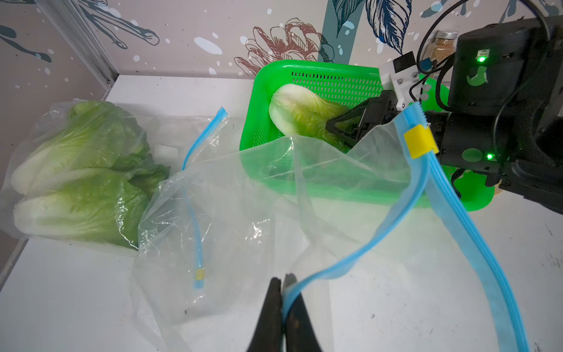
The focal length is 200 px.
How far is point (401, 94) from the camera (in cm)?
24.5
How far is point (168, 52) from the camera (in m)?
0.498
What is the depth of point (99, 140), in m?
0.288
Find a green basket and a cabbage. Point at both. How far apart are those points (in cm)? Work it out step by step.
Green basket: pixel (343, 83), depth ≈ 40.9 cm
Cabbage: pixel (302, 113), depth ≈ 34.2 cm
Offset across the image ≈ 11.9 cm
Depth offset = 40.9 - 34.2 = 6.7 cm
Distance = √(offset across the image² + depth offset²) = √(11.9² + 6.7²) = 13.7 cm
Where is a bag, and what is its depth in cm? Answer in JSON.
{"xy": [421, 294], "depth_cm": 30.0}
